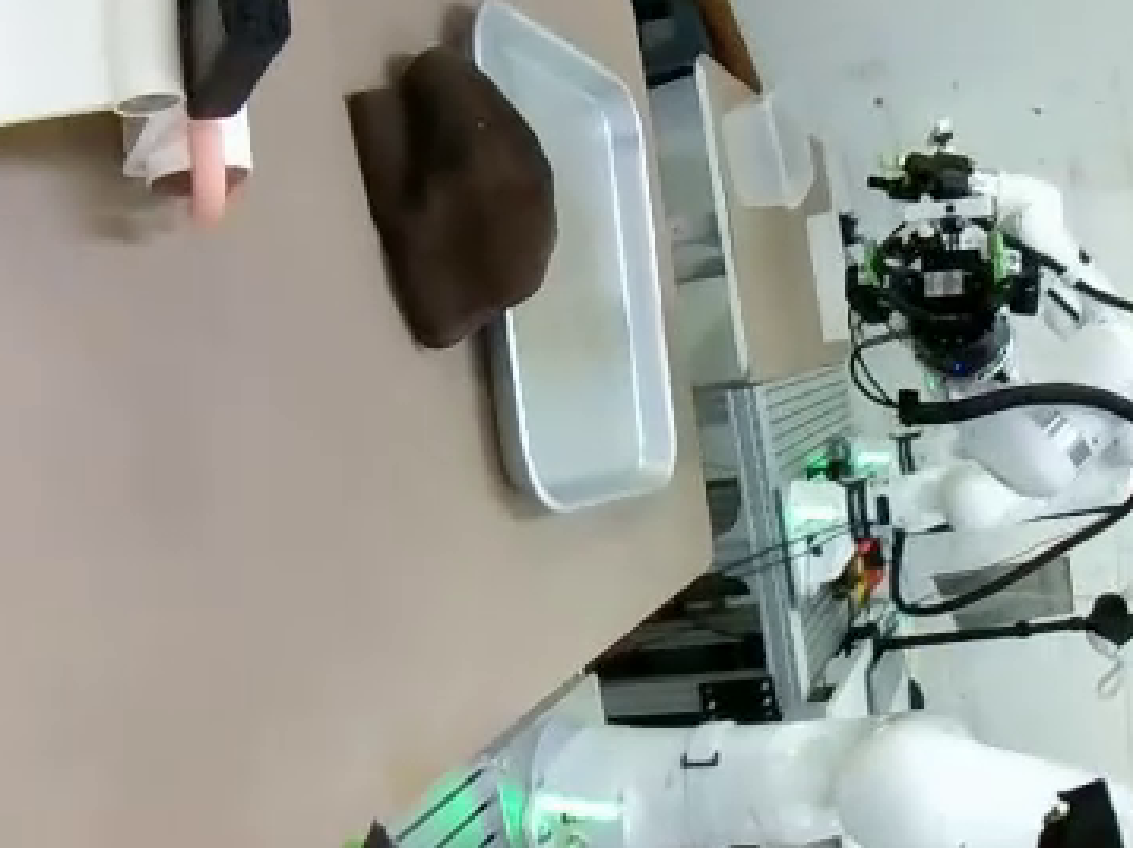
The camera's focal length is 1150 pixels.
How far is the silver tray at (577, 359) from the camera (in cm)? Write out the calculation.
Real span ≈ 36.2 cm
Opposite edges: (546, 31), (594, 503)
Apparent span = √((594 - 546)² + (503 - 31)²) = 474 px
Distance from the camera = focal length · real span / apparent span = 1150 · 36.2 / 474 = 87.8 cm
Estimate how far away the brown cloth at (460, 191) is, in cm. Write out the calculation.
Real span ≈ 16.1 cm
Opposite edges: (422, 54), (495, 313)
Apparent span = √((495 - 422)² + (313 - 54)²) = 269 px
Distance from the camera = focal length · real span / apparent span = 1150 · 16.1 / 269 = 68.8 cm
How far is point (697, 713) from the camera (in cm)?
220.4
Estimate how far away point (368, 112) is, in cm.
61.1
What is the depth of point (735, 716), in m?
2.177
